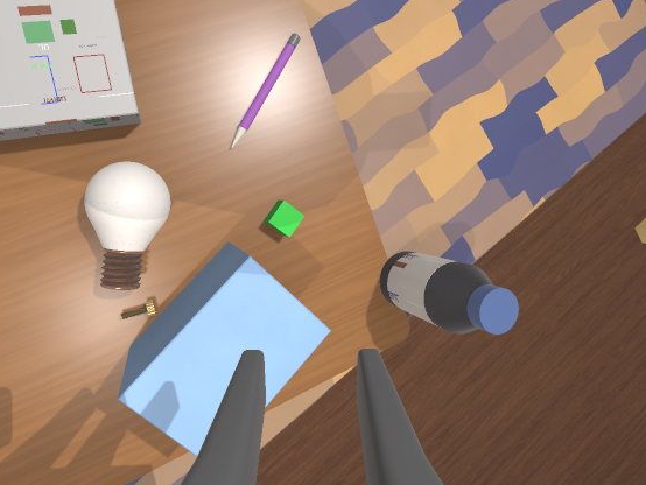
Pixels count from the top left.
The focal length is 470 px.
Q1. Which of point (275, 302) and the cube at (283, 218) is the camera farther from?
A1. the cube at (283, 218)

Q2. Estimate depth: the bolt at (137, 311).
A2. 13.6 in

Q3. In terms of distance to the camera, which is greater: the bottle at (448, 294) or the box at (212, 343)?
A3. the bottle

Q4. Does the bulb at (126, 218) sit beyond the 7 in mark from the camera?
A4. yes

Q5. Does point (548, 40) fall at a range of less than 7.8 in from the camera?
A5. no

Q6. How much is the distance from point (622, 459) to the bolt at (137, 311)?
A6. 83.1 in

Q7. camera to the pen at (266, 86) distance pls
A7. 14.2 in

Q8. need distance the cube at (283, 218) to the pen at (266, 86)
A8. 4.0 in

